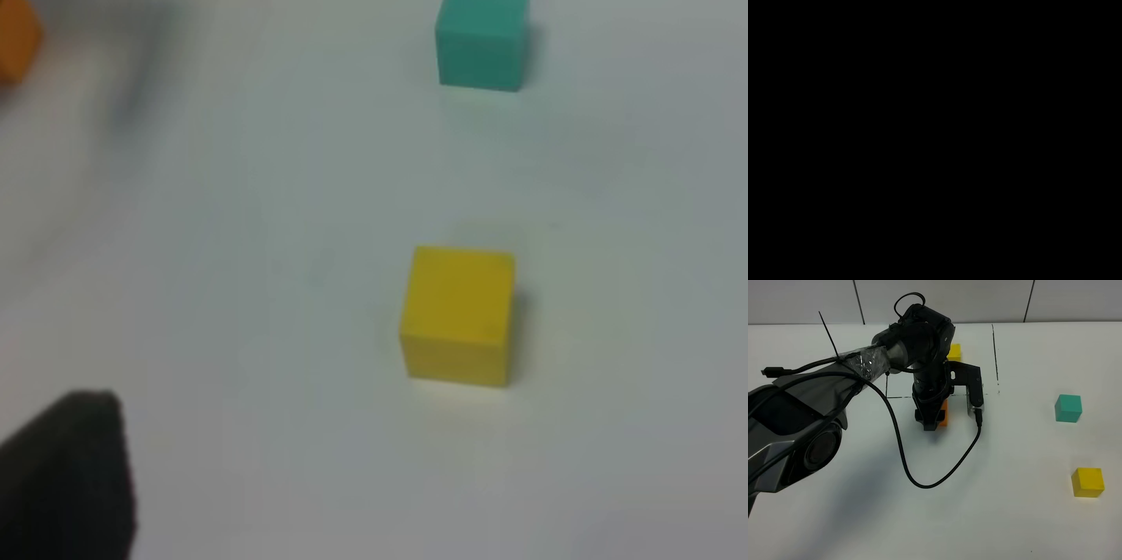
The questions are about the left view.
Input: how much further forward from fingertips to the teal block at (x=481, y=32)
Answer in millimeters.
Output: Roughly 301 mm
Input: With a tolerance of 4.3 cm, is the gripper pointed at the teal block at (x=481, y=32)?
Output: Yes
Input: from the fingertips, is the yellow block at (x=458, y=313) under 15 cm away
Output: No
